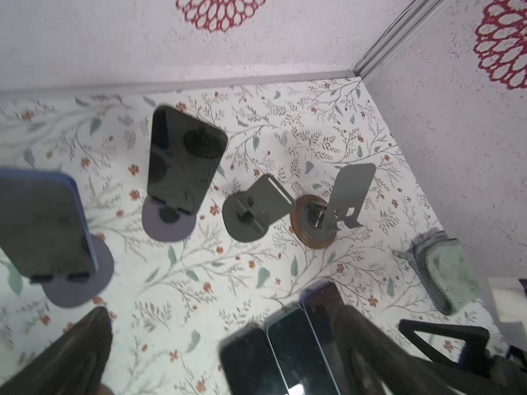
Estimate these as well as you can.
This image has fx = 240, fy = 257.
<question>In the wrist view, how should the gripper be shifted to sit in line with the dark phone near column 309, row 379?
a. right by 0.108m / down by 0.282m
b. left by 0.108m / down by 0.282m
c. right by 0.108m / up by 0.282m
d. left by 0.108m / up by 0.282m</question>
<answer>a.</answer>
<question>how much further does the gripper need to advance to be level with the dark phone near column 309, row 379
a. 0.062m
b. 0.033m
c. 0.114m
d. 0.018m</question>
<answer>c.</answer>
<question>How far are the tips of the gripper jaws from the dark grey stand near column 69, row 294?
a. 0.199m
b. 0.286m</question>
<answer>b.</answer>
